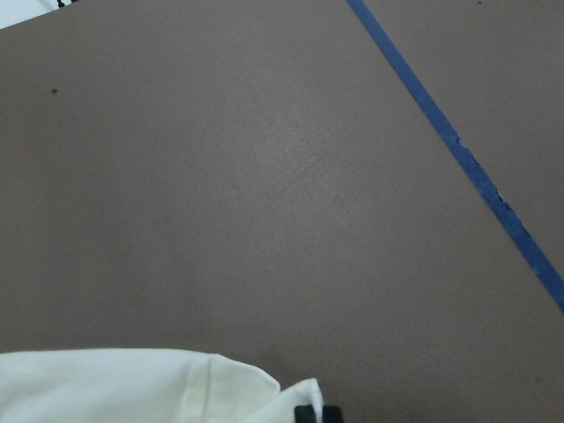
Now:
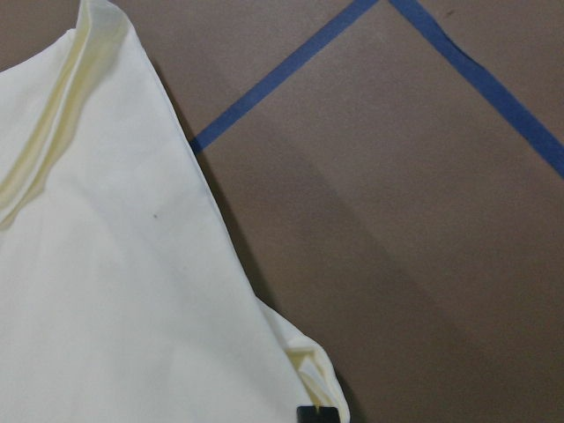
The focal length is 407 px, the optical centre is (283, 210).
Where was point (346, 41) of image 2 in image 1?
out of view
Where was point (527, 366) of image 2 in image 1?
out of view
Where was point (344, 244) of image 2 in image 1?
out of view
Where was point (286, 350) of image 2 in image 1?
out of view
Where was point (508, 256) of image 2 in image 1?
out of view
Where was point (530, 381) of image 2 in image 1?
out of view
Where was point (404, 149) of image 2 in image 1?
out of view
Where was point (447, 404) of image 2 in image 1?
out of view
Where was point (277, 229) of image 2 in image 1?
out of view
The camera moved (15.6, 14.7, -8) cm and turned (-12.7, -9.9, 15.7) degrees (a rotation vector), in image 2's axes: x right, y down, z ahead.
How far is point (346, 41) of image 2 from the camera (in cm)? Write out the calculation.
Same point in image 1: out of view, so can't triangulate
Depth ≈ 23.1 cm
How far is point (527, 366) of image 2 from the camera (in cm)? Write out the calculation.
Same point in image 1: out of view, so can't triangulate
Depth ≈ 18.2 cm
